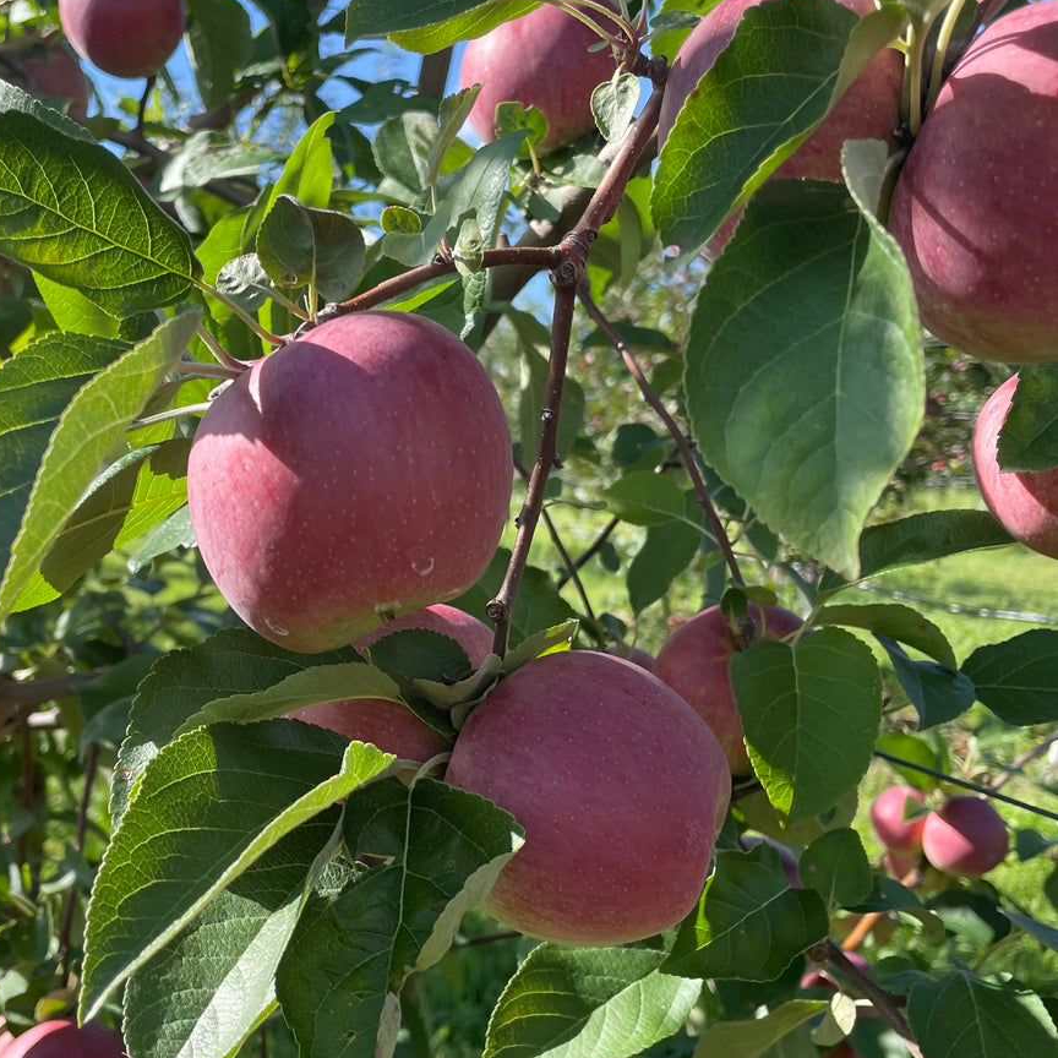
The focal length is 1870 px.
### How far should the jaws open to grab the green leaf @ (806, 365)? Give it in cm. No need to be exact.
around 5 cm

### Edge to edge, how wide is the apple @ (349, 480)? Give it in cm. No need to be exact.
around 8 cm

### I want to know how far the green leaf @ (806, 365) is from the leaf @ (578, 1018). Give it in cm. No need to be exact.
around 26 cm

